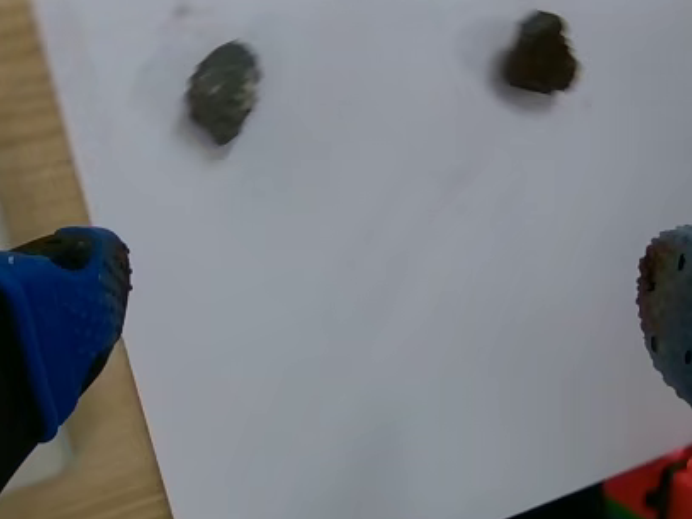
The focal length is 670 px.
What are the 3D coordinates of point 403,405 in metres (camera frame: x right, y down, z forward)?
(0.019, 0.049, 0.226)

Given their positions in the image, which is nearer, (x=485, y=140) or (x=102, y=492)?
(x=102, y=492)

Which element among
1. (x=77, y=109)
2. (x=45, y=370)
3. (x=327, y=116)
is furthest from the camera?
(x=327, y=116)

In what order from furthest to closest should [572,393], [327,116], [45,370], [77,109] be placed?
[572,393] > [327,116] > [77,109] > [45,370]

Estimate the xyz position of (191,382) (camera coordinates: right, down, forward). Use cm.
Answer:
(-4.8, 3.8, 20.6)

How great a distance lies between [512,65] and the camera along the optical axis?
0.221 m

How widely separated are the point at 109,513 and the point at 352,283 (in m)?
0.103

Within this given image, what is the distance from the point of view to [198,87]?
187mm

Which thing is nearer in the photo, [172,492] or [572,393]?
[172,492]

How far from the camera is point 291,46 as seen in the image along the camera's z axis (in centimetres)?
21.2

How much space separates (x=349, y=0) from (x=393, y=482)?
0.525 feet

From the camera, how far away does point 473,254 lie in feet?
0.759

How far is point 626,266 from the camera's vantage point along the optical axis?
24.9 centimetres

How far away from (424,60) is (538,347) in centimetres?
10.8

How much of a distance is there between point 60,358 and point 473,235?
162mm

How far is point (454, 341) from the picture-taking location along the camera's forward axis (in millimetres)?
230

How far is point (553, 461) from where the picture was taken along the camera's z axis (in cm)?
24.2

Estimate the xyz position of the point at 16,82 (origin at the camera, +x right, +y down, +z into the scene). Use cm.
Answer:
(-9.6, -5.2, 19.0)

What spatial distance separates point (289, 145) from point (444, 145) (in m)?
0.053

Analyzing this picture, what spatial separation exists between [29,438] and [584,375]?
0.202 m

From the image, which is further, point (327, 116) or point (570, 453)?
point (570, 453)

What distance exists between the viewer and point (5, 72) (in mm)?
189

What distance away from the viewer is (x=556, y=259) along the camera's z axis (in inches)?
9.46
